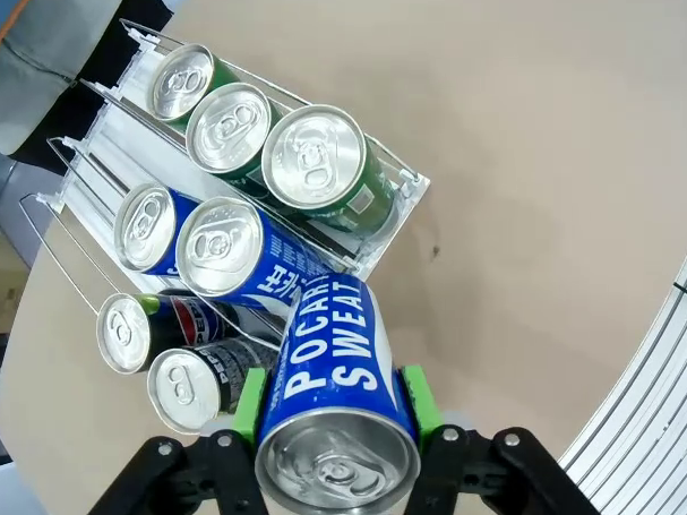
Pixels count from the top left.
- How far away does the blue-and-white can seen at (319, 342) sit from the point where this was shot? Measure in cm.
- 13.7 centimetres
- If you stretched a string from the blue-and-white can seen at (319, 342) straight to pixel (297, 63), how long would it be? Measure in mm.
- 306 millimetres
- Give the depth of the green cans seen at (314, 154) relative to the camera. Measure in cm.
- 19.0 centimetres
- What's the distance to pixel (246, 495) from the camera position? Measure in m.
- 0.084 metres
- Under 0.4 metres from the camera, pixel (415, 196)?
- yes
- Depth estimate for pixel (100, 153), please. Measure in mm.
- 405 millimetres
